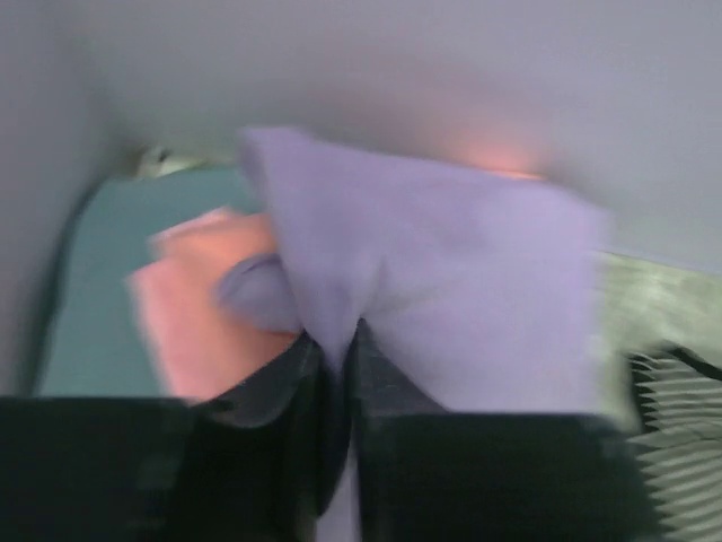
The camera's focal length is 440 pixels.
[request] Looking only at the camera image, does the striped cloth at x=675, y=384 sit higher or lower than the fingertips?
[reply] Lower.
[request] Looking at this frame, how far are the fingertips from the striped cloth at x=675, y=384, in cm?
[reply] 38.8 cm.
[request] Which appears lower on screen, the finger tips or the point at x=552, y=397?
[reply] The point at x=552, y=397.
